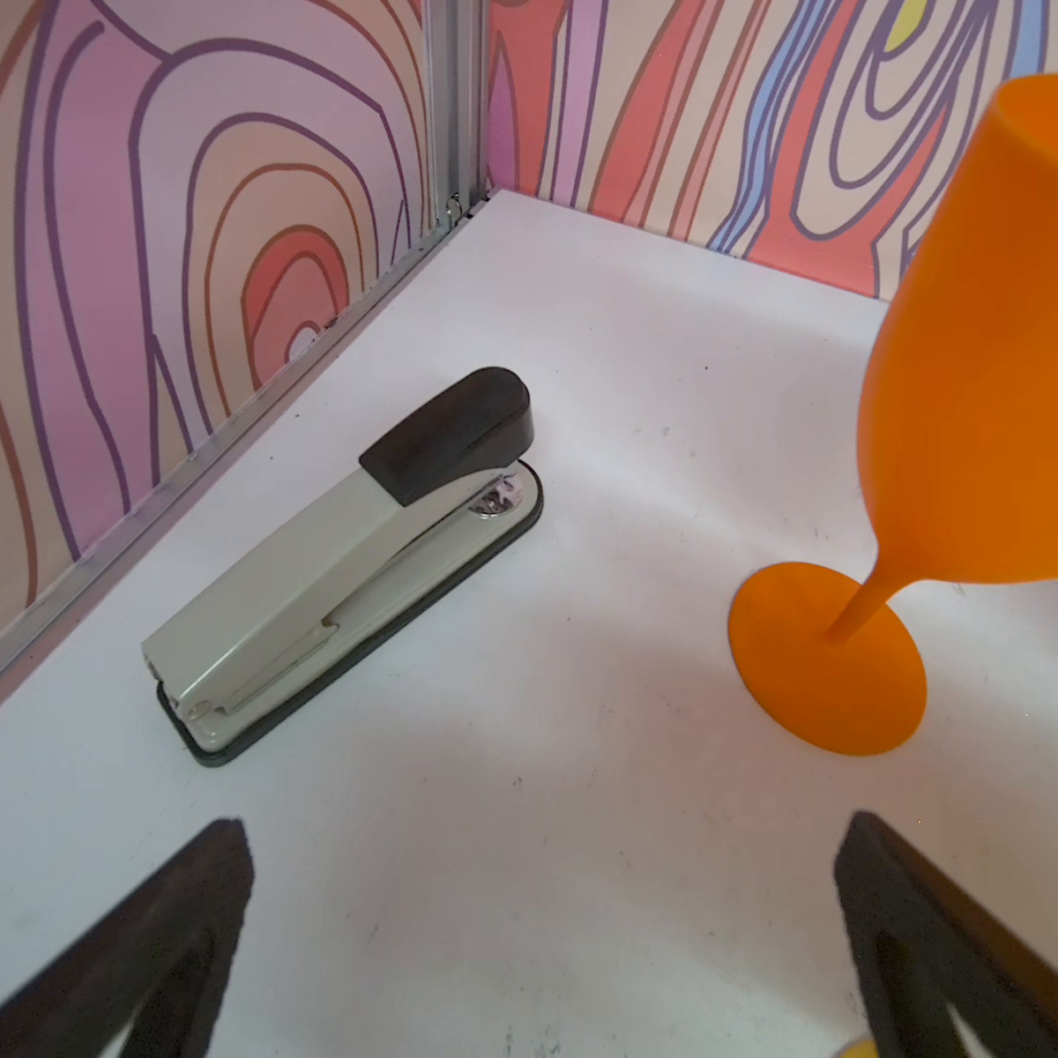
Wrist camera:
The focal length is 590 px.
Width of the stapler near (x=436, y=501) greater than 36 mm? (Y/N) Y.
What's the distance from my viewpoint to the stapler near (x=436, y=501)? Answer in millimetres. Relative to the camera, the stapler near (x=436, y=501) sits at a depth of 201 mm.
